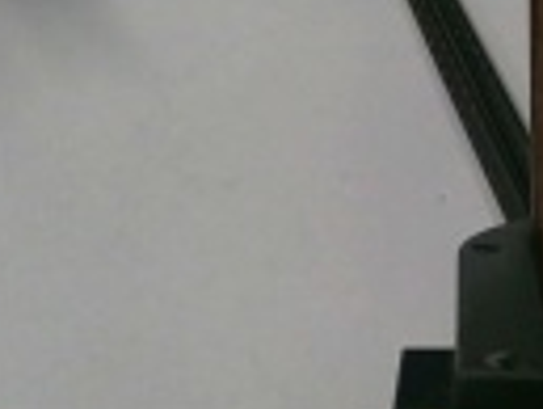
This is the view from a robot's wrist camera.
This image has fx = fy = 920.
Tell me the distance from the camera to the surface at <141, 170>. It's roughly 0.216 m from the lens.
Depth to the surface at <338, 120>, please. 0.204 m.
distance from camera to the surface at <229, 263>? Its depth is about 0.193 m.
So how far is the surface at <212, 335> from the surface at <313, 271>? About 0.023 m apart.
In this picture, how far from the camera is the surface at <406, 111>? About 0.199 m.
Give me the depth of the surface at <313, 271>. Around 0.185 m.
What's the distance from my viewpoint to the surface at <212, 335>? Roughly 0.185 m.
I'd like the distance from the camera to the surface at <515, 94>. Approximately 0.190 m.
